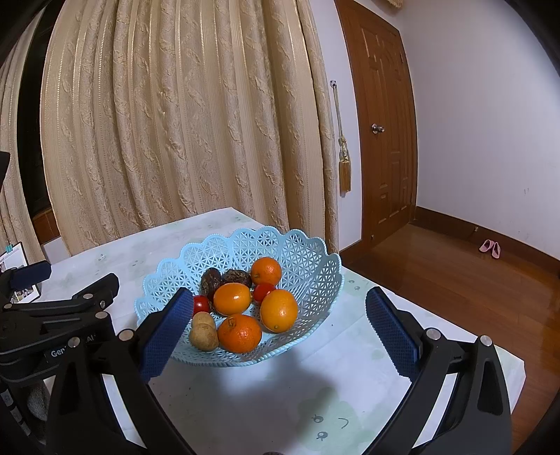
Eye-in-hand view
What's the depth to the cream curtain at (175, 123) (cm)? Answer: 56.8 cm
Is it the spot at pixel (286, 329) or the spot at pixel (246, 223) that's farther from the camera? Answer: the spot at pixel (246, 223)
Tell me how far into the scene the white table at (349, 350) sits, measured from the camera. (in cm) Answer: 16.4 cm
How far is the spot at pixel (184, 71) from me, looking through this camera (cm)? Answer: 59.2 cm
